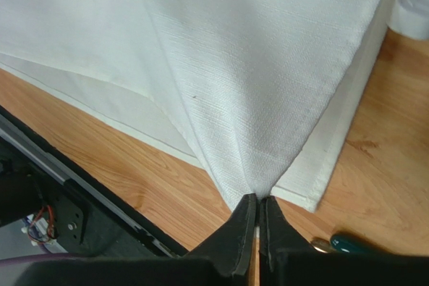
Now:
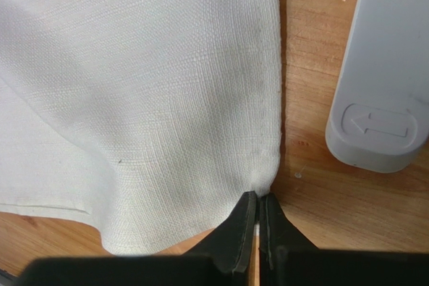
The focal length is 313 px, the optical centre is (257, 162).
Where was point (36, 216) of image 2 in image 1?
[119, 86]
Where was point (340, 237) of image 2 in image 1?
[367, 111]
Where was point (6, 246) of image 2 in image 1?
[68, 119]
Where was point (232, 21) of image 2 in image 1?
out of view
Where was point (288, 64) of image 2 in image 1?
out of view
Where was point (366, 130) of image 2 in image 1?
[414, 6]
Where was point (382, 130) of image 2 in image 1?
[423, 7]
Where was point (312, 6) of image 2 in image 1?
out of view
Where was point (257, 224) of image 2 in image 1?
on the gripper
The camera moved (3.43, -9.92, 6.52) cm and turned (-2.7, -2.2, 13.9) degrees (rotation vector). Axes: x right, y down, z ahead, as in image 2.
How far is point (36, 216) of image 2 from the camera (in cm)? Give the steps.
Match in image 1: (119, 86)
Lens distortion: small
Corrected for the turn = (119, 86) rotated by (2.7, 2.2, -13.9) degrees = (116, 106)
Shift in y = 106 - 216 = -110 px
Pixels from centre = 106 - 162 = -56 px
Depth = (focal length · move down - pixels from centre · move ahead) / shift = (313 · (-9.92) - (-56) · 6.52) / (-110) = (-3104.96 - (-365.12)) / (-110) = -2739.84 / (-110) = 24.9 cm
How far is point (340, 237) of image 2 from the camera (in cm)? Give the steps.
Match in image 1: (367, 111)
Lens distortion: small
Corrected for the turn = (367, 111) rotated by (2.7, 2.2, -13.9) degrees = (364, 68)
Shift in y = 68 - 237 = -169 px
Pixels from centre = 68 - 162 = -94 px
Depth = (focal length · move down - pixels from centre · move ahead) / shift = (313 · (-9.92) - (-94) · 6.52) / (-169) = (-3104.96 - (-612.88)) / (-169) = -2492.08 / (-169) = 14.7 cm
